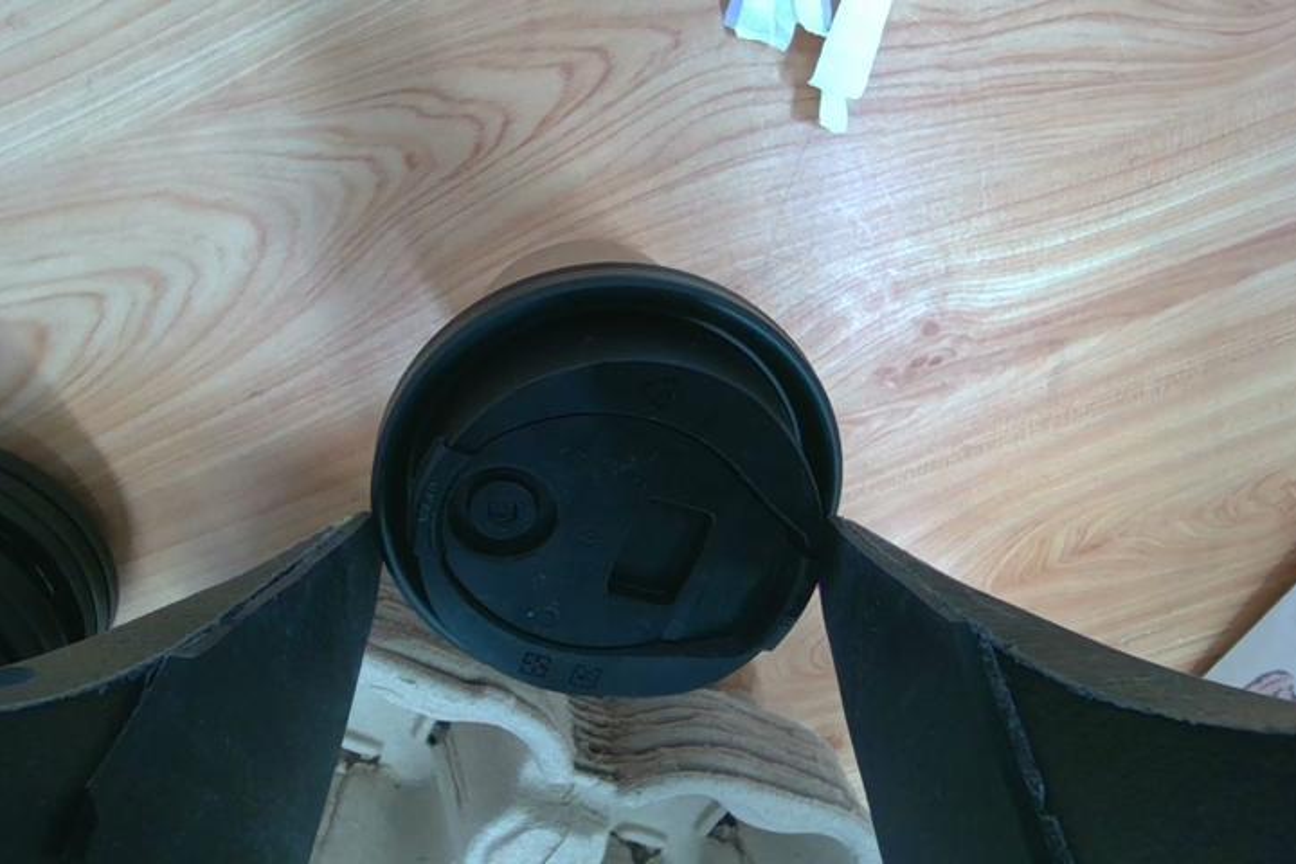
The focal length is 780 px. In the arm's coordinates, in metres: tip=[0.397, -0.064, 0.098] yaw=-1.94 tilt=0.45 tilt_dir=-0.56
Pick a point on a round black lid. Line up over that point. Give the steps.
Round black lid: pixel (611, 458)
Where the gripper would land: (598, 534)
Offset right in the picture ~ 0.001 m
Offset up in the picture ~ 0.022 m
Picture right, in the arm's axes = (cos(yaw), sin(yaw)) = (cos(-1.94), sin(-1.94)) = (-0.361, -0.933)
Picture up, in the arm's axes = (-sin(yaw), cos(yaw)) = (0.933, -0.361)
Move = offset right * picture right + offset up * picture up = 0.001 * (-0.361, -0.933) + 0.022 * (0.933, -0.361) = (0.020, -0.009) m
Goal = tip + move = (0.397, -0.064) + (0.020, -0.009) = (0.417, -0.073) m
Distance to move = sqrt(0.020**2 + (-0.009)**2) = 0.022 m
Lined up already (within 0.02 m)? 0.022 >= 0.02, so no
